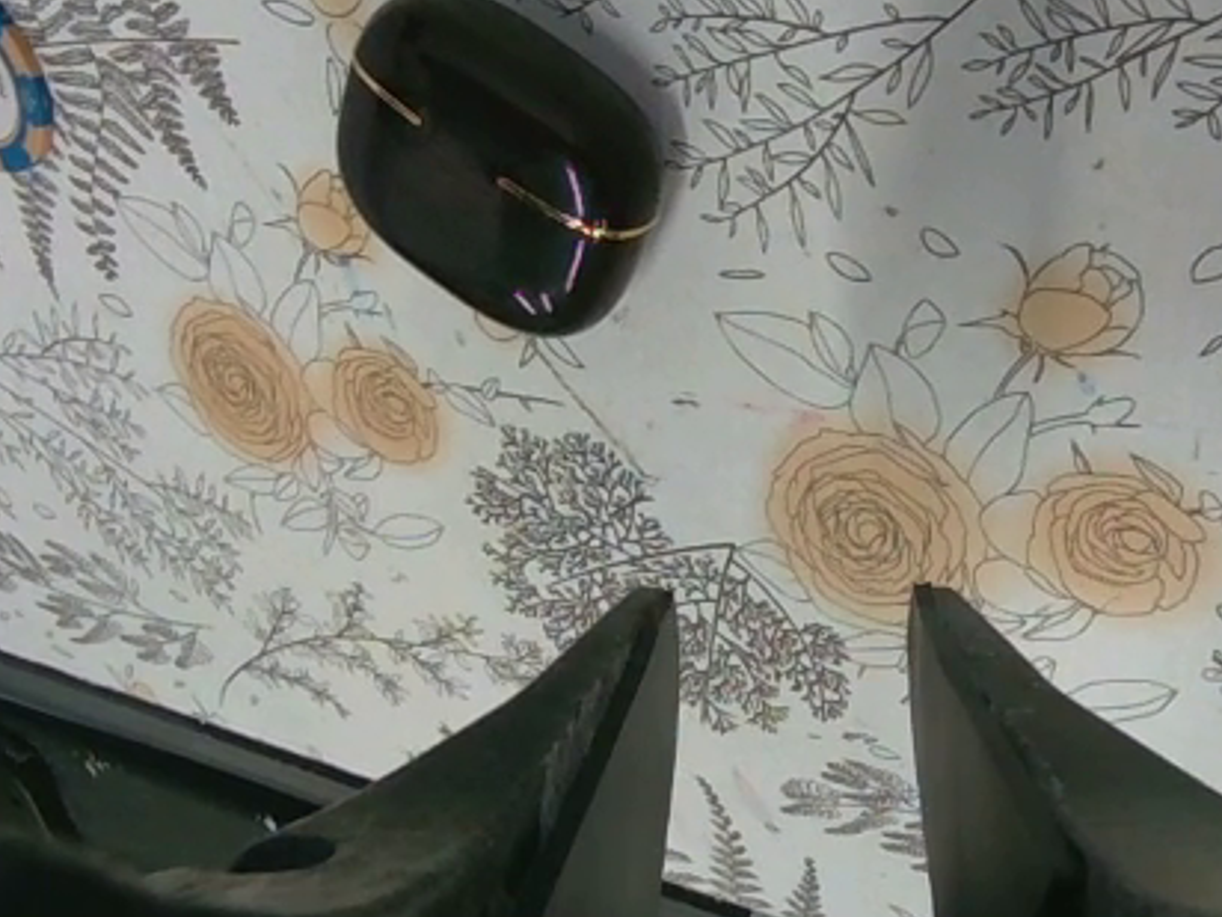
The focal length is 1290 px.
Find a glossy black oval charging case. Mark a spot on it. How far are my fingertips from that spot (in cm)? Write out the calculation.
Where the fingertips would meet: at (791, 612), depth ≈ 14.9 cm
Glossy black oval charging case: at (502, 173), depth ≈ 18.7 cm
Ahead = object depth - fingertip depth = 18.7 - 14.9 = 3.8 cm
Right of the fingertips ≈ -4.2 cm
Down from the fingertips ≈ -5.9 cm
Distance = sqrt(ahead^2 + right^2 + down^2) = sqrt(3.8^2 + (-4.2)^2 + (-5.9)^2) = 8.2 cm
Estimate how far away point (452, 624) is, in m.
0.28
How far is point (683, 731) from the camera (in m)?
0.27
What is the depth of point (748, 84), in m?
0.19
